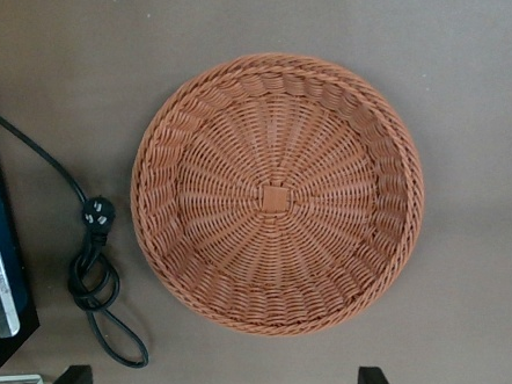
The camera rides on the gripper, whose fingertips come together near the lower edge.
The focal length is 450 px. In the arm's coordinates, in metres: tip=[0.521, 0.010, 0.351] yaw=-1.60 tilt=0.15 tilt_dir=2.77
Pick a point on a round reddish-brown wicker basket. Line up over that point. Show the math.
Round reddish-brown wicker basket: at (278, 190)
Where the gripper would land: (264, 184)
Gap right in the picture ≈ 0.015 m
Gap up in the picture ≈ -0.008 m
Picture right, in the arm's axes = (cos(yaw), sin(yaw)) = (cos(-1.60), sin(-1.60)) = (-0.029, -1.000)
Picture up, in the arm's axes = (-sin(yaw), cos(yaw)) = (1.000, -0.029)
Move = gap right * picture right + gap up * picture up = 0.015 * (-0.029, -1.000) + (-0.008) * (1.000, -0.029) = (-0.008, -0.015) m
Goal = tip + move = (0.521, 0.010) + (-0.008, -0.015) = (0.513, -0.005) m
Length of the move = sqrt((-0.008)^2 + (-0.015)^2) = 0.017 m
Lined up to begin with (within 0.02 m)? 0.017 < 0.02, so yes
